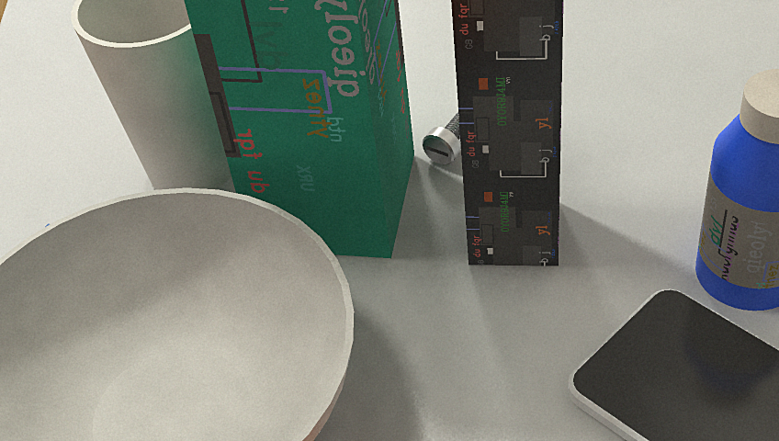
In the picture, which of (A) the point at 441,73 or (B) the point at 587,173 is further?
(A) the point at 441,73

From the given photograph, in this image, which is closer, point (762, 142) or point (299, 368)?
point (762, 142)

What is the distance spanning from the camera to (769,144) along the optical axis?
0.434 m

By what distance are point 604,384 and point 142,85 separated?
24.5 centimetres

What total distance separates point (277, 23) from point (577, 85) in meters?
0.221

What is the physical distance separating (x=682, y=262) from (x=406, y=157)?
0.142 meters

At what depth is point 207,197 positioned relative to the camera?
0.496m

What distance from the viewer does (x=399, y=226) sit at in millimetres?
547

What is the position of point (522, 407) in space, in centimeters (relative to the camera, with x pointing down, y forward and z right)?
(7.8, 46.8, 5.5)

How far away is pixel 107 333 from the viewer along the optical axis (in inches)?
19.82

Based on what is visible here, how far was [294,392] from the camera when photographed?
47.0 cm

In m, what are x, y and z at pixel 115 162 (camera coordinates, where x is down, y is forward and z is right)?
(-0.031, 0.600, -0.147)

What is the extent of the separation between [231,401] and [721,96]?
302mm

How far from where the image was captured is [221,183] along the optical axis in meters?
0.579

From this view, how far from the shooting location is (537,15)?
1.374 feet

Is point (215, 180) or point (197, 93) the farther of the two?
point (215, 180)

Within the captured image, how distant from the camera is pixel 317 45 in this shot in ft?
1.462
